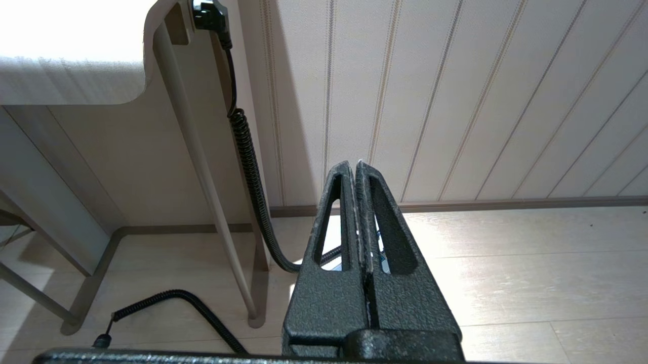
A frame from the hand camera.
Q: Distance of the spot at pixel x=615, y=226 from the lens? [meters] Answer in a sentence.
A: The spot at pixel x=615, y=226 sits about 1.044 metres away.
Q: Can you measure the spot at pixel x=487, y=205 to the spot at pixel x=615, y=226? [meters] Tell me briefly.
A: Around 0.410 metres, point to point.
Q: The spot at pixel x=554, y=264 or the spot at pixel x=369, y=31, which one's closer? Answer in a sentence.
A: That's the spot at pixel x=369, y=31.
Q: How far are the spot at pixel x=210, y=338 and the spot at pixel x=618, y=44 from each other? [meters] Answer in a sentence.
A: I'd say 1.119 metres.
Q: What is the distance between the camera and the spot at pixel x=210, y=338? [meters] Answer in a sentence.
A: That's 0.787 metres.
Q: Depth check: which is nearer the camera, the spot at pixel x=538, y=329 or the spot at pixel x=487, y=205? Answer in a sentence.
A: The spot at pixel x=538, y=329 is in front.
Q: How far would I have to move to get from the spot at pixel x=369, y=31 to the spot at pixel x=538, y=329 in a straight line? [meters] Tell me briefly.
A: Somewhere around 0.841 metres.
